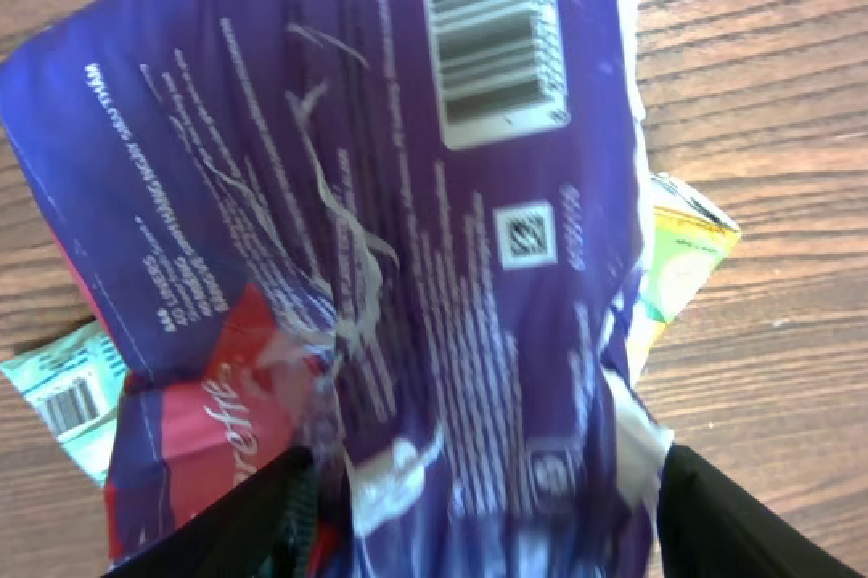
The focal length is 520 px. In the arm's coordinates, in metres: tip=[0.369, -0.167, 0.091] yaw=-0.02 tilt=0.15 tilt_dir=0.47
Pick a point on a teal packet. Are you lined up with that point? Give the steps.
Teal packet: pixel (68, 374)
Spot straight below the gripper: (474, 475)
Error right in the image ≈ -0.117 m
Error up in the image ≈ -0.018 m (measured parallel to the ground, though from here the point appears above the landing spot)
Image right, in the arm's axes = (cos(yaw), sin(yaw)) = (cos(-0.02), sin(-0.02)) = (1.000, -0.020)
Image up, in the arm's axes = (-sin(yaw), cos(yaw)) = (0.020, 1.000)
Move = error right × image right + error up × image up = -0.117 × (1.000, -0.020) + (-0.018) × (0.020, 1.000) = (-0.117, -0.016) m
Target = tip + move = (0.369, -0.167) + (-0.117, -0.016) = (0.252, -0.183) m
Length of the move = √((-0.117)² + (-0.016)²) = 0.118 m
Lined up (within 0.02 m)? 0.118 ≥ 0.02, so no
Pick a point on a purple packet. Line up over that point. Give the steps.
Purple packet: pixel (421, 233)
Spot straight below the gripper: (474, 475)
Error right in the image ≈ -0.008 m
Error up in the image ≈ 0.042 m
Image right, in the arm's axes = (cos(yaw), sin(yaw)) = (cos(-0.02), sin(-0.02)) = (1.000, -0.020)
Image up, in the arm's axes = (-sin(yaw), cos(yaw)) = (0.020, 1.000)
Move = error right × image right + error up × image up = -0.008 × (1.000, -0.020) + 0.042 × (0.020, 1.000) = (-0.007, 0.042) m
Target = tip + move = (0.369, -0.167) + (-0.007, 0.042) = (0.362, -0.125) m
Length of the move = √((-0.007)² + 0.042²) = 0.043 m
Lined up already (within 0.02 m)? 0.043 ≥ 0.02, so no
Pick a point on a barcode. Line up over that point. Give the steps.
Barcode: pixel (68, 408)
Spot straight below the gripper: (474, 475)
Error right in the image ≈ -0.117 m
Error up in the image ≈ -0.027 m (measured parallel to the ground, though from here the point appears above the landing spot)
Image right, in the arm's axes = (cos(yaw), sin(yaw)) = (cos(-0.02), sin(-0.02)) = (1.000, -0.020)
Image up, in the arm's axes = (-sin(yaw), cos(yaw)) = (0.020, 1.000)
Move = error right × image right + error up × image up = -0.117 × (1.000, -0.020) + (-0.027) × (0.020, 1.000) = (-0.118, -0.025) m
Target = tip + move = (0.369, -0.167) + (-0.118, -0.025) = (0.251, -0.192) m
Length of the move = √((-0.118)² + (-0.025)²) = 0.121 m
Lined up already (within 0.02 m)? 0.121 ≥ 0.02, so no
